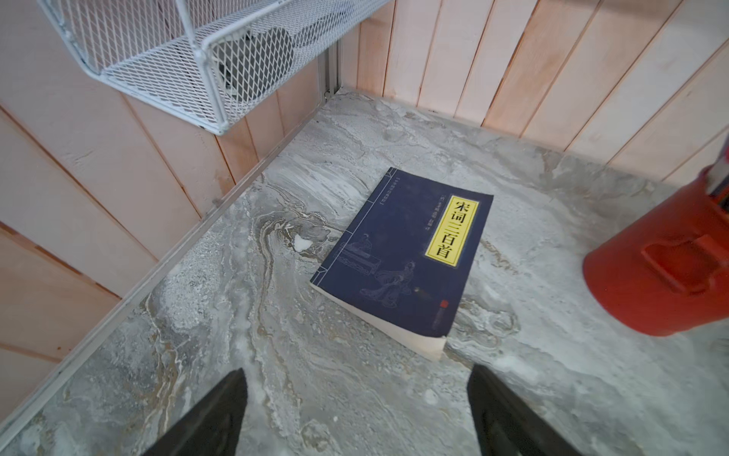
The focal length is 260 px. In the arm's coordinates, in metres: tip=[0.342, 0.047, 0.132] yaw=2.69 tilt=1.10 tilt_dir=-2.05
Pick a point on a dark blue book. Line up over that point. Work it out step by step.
Dark blue book: at (406, 256)
Going straight down, the gripper lands at: (351, 407)
Error right in the picture: about 0.052 m
Error up in the picture: about 0.114 m
Picture right, in the arm's axes = (cos(yaw), sin(yaw)) = (cos(2.69), sin(2.69)) = (-0.900, 0.436)
Picture up, in the arm's axes = (-sin(yaw), cos(yaw)) = (-0.436, -0.900)
Move = error right * picture right + error up * picture up = 0.052 * (-0.900, 0.436) + 0.114 * (-0.436, -0.900) = (-0.097, -0.080) m
Target = tip + move = (0.342, 0.047) + (-0.097, -0.080) = (0.245, -0.033) m
Distance to move = sqrt((-0.097)^2 + (-0.080)^2) = 0.126 m
Lined up before moving (within 0.02 m)? 0.126 >= 0.02, so no
